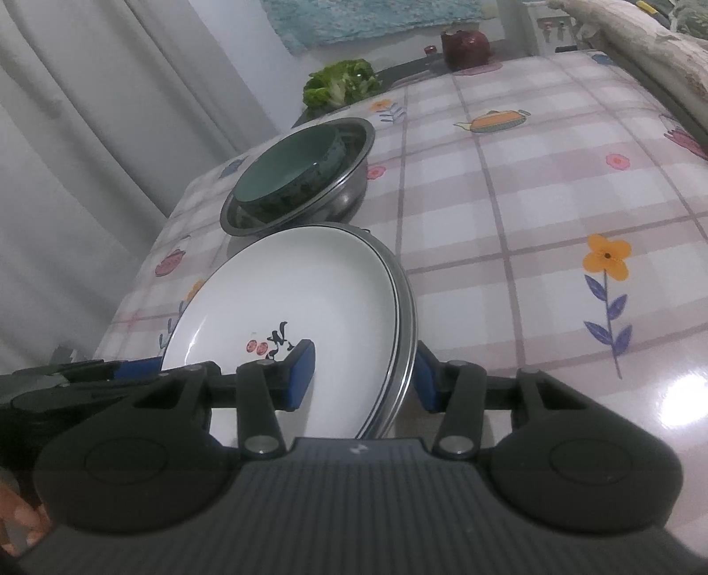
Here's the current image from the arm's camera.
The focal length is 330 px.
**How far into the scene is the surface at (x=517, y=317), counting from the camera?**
6.5 in.

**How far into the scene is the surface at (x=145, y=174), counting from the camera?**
48.5 in.

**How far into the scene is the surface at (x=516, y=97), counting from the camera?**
12.0 in.

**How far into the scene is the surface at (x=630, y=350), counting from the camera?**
4.7 in.

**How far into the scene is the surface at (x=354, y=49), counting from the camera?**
68.7 in.

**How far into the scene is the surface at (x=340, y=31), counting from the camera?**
64.0 in.

